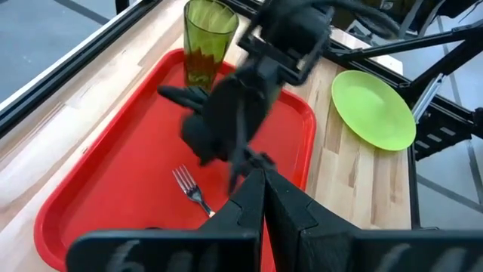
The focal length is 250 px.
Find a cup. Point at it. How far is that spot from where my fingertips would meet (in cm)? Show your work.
Where the fingertips would meet: at (265, 180), depth ≈ 11.0 cm
Cup: at (210, 18), depth ≈ 41.5 cm
Ahead = object depth − fingertip depth = 41.5 − 11.0 = 30.5 cm
Right of the fingertips ≈ -6.6 cm
Down from the fingertips ≈ -22.3 cm
Distance = √(ahead² + right² + down²) = √(30.5² + (-6.6)² + (-22.3)²) = 38.4 cm
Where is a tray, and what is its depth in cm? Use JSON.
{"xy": [118, 193], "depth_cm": 36.8}
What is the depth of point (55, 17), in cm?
156.7
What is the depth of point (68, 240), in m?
0.320
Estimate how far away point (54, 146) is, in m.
0.375
